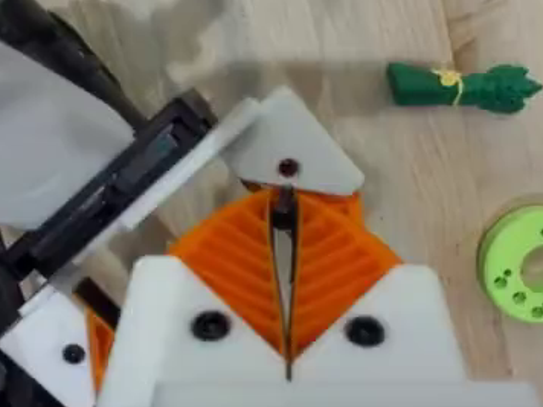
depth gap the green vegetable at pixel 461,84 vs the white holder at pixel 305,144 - 15 cm
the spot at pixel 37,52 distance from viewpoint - 22 cm
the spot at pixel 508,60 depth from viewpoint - 40 cm
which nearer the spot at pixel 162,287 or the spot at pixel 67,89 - the spot at pixel 162,287
